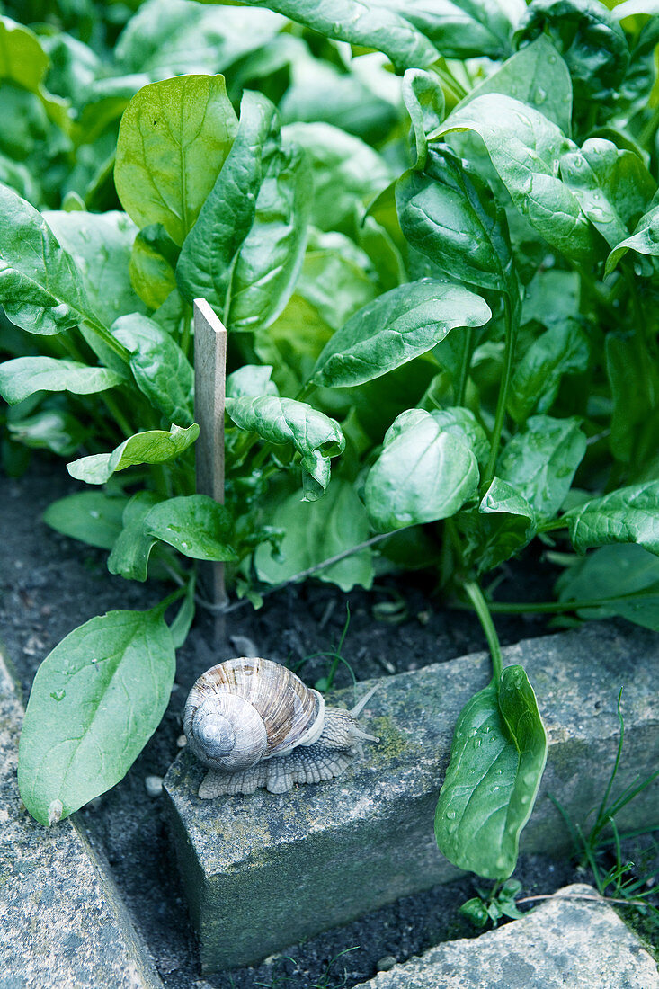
Input: Is the separation between the wooden plant marker and the camera under 27 centimeters? True or false?
Output: False
Input: Of the two, the spot at pixel (409, 474) and the small weed seedling near (493, 904), which is closest to the camera? Answer in a sentence.
Output: The nearer one is the spot at pixel (409, 474).
Input: Estimate the distance between the camera and the green stem near (502, 391). A rough figure will do. Tell me briefly.
Output: Roughly 38 centimeters.
Input: I want to know how far the spot at pixel (191, 176) is from the camera. A rough figure will do. Answer in a sentence.
Output: It's 36 centimeters away.
Input: Judging from the image, how far is the spot at pixel (333, 638) from the wooden plant marker near (210, 432)? A rough figure will do. Answer in a sentence.
Output: My estimate is 10 centimeters.
